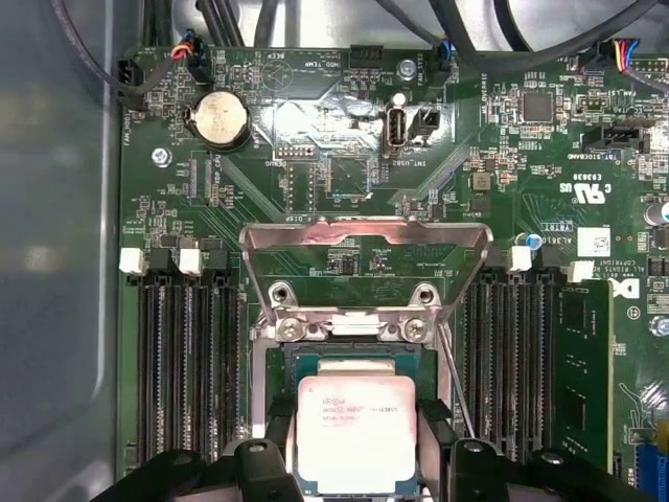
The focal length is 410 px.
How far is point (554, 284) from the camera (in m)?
0.154
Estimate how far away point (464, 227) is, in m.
0.157
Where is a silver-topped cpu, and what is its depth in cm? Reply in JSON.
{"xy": [355, 433], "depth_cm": 14.4}
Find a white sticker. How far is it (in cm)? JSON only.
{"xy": [593, 244], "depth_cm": 16.1}
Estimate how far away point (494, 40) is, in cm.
17.4
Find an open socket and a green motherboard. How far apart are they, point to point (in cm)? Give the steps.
Open socket: pixel (293, 329), depth: about 15.4 cm
Green motherboard: pixel (315, 157), depth: about 16.1 cm
Gap in the image plane: about 6.6 cm
Depth gap = 16.1 - 15.4 = 0.7 cm
Distance = sqrt(gap in the image plane^2 + depth gap^2) = sqrt(6.6^2 + 0.7^2) = 6.6 cm
